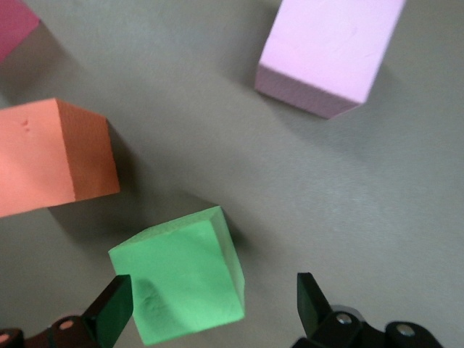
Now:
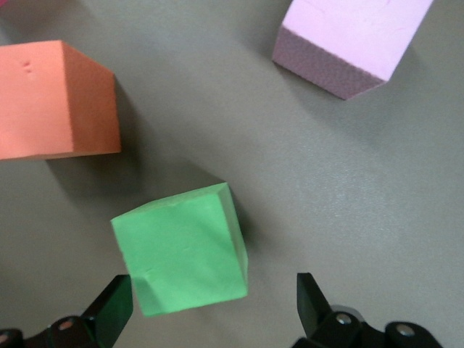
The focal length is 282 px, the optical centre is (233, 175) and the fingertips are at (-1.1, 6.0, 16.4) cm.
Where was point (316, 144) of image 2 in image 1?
[306, 164]
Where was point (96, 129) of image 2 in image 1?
[94, 175]
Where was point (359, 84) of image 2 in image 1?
[338, 106]
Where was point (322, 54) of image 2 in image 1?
[300, 84]
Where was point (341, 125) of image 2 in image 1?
[327, 143]
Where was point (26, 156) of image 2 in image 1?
[31, 210]
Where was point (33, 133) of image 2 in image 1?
[36, 188]
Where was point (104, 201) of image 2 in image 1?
[106, 239]
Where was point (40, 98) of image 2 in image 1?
[40, 154]
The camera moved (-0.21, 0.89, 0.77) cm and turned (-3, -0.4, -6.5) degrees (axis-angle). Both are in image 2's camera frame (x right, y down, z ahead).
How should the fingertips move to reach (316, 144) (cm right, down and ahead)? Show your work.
In image 1: (306, 164)
Lens distortion: small
Without the rotation = (306, 164) rotated by (3, 0.4, 6.5) degrees = (310, 158)
Parallax in y = 158 - 144 = 14 px
Pixels from centre = 158 - 175 = -17 px
Depth = (focal length · move down - pixels from centre · move ahead) / parallax = (282 · 0.89 - (-17) · 0.77) / 14 = (250.98 - (-13.09)) / 14 = 264.07 / 14 = 18.9 cm
Right of the camera = (x - centre x) · depth / focal length = (316 - 233) · 18.9 / 282 = 5.6 cm
Down from the camera = (y - centre y) · depth / focal length = (144 - 175) · 18.9 / 282 = -2.1 cm
Offset = (right, down, depth) - fingertips = (5.6, -2.1, 18.9) - (-1.1, 6.0, 16.4) = (6.7, -8.1, 2.5) cm
Would the fingertips close on that exact spot? no
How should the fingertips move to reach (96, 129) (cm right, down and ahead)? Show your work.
In image 1: (94, 175)
Lens distortion: small
Without the rotation = (94, 175) rotated by (3, 0.4, 6.5) degrees = (98, 145)
Parallax in y = 145 - 129 = 16 px
Pixels from centre = 145 - 175 = -30 px
Depth = (focal length · move down - pixels from centre · move ahead) / parallax = (282 · 0.89 - (-30) · 0.77) / 16 = (250.98 - (-23.1)) / 16 = 274.08 / 16 = 17.1 cm
Right of the camera = (x - centre x) · depth / focal length = (96 - 233) · 17.1 / 282 = -8.3 cm
Down from the camera = (y - centre y) · depth / focal length = (129 - 175) · 17.1 / 282 = -2.8 cm
Offset = (right, down, depth) - fingertips = (-8.3, -2.8, 17.1) - (-1.1, 6.0, 16.4) = (-7.2, -8.8, 0.7) cm
Would the fingertips close on that exact spot? no
